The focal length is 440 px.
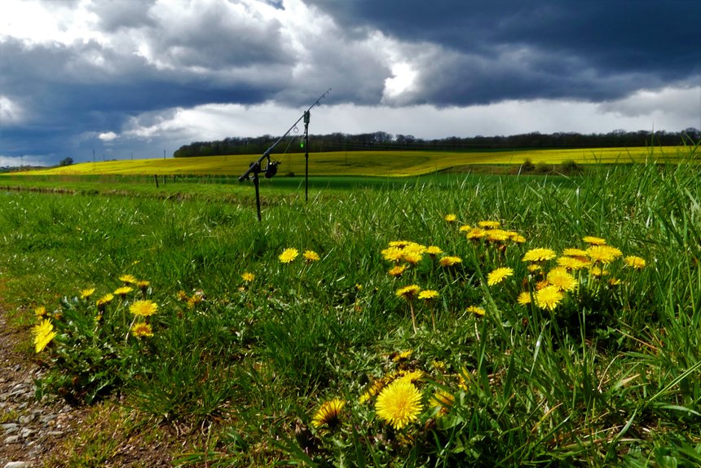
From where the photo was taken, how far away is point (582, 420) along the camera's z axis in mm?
1544

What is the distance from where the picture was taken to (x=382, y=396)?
53.1 inches

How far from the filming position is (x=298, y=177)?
36219 mm

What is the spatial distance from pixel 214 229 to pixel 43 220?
11.5ft

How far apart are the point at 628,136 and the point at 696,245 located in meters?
47.0

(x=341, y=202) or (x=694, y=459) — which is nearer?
(x=694, y=459)

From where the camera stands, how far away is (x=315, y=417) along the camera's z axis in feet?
4.76

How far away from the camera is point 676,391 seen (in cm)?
151

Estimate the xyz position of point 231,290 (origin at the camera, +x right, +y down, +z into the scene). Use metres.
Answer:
(-0.82, 0.39, 3.05)

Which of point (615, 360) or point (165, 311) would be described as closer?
point (615, 360)

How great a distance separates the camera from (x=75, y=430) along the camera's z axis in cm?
204

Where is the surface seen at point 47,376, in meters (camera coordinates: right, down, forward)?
(-1.64, 0.77, 2.38)

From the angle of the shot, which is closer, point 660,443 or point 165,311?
point 660,443

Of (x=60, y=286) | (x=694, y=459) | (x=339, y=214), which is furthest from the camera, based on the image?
(x=339, y=214)

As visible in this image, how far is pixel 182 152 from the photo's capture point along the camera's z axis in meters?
69.7

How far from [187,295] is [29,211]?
656 cm

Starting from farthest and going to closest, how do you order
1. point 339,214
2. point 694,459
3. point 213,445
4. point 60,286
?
point 339,214 → point 60,286 → point 213,445 → point 694,459

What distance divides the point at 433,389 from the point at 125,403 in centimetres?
154

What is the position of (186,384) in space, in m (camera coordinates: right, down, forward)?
(-0.78, 0.72, 2.10)

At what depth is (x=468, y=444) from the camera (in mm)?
1386

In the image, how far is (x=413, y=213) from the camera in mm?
3986

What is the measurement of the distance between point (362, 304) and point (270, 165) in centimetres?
278

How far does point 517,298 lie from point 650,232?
127 cm
